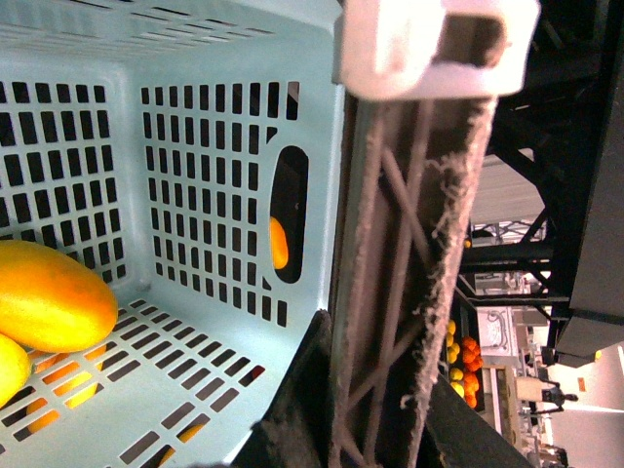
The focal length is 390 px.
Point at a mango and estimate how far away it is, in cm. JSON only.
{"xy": [49, 297], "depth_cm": 24.7}
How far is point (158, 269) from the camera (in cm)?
36.4
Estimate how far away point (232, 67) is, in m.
0.250
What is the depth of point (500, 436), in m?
0.063
